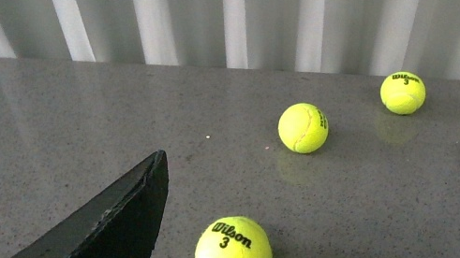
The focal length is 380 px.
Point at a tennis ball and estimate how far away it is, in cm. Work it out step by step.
Pixel: (232, 255)
Edge pixels: (195, 257), (272, 257)
Span in the image = 272 - 195 = 77 px
Actual span ≈ 6.7 cm
Distance = focal length · actual span / span in the image = 380 · 6.7 / 77 = 33.1 cm
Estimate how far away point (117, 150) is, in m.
0.497
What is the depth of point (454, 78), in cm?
73.3
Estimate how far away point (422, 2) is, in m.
0.630
